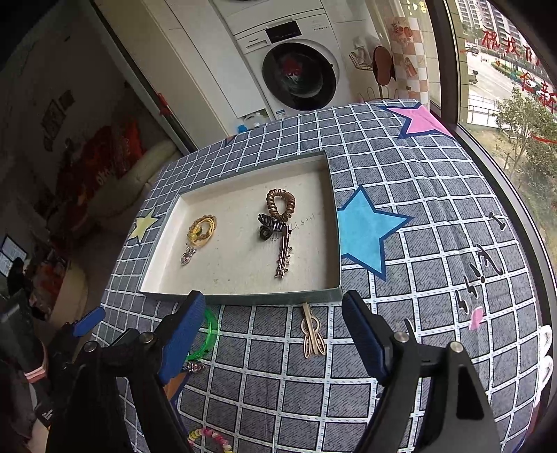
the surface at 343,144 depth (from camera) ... 0.340m
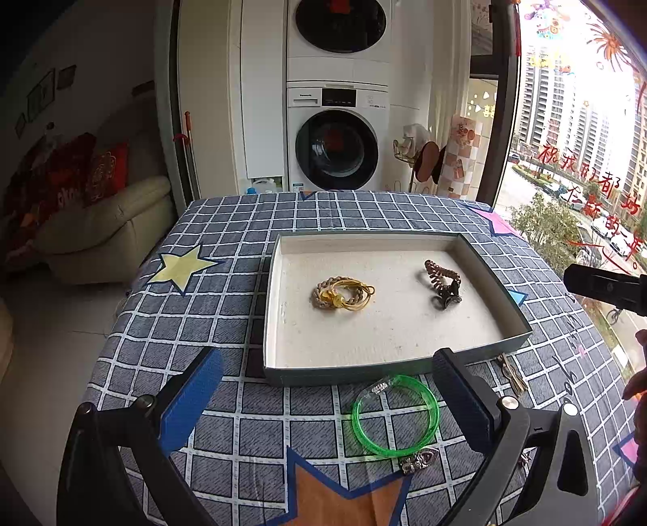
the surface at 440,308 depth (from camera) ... 0.281m
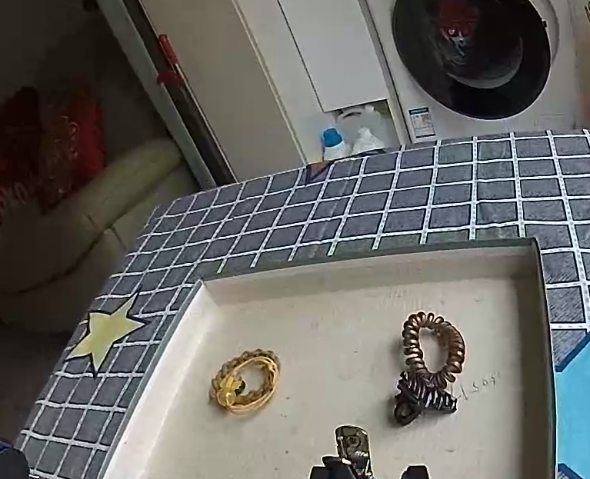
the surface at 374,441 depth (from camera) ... 0.257m
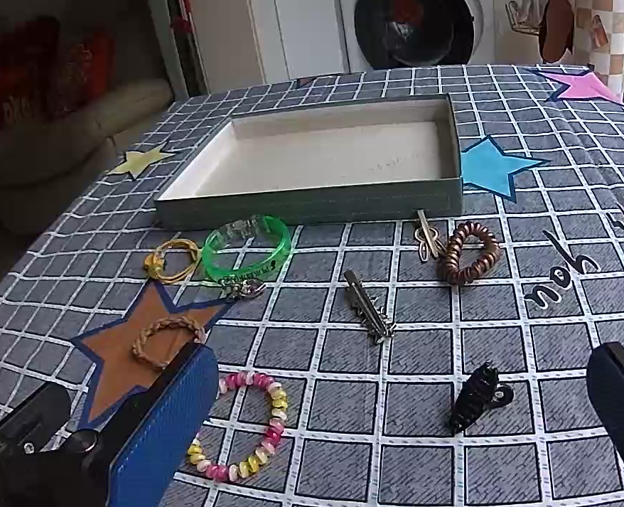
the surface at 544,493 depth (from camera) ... 0.166m
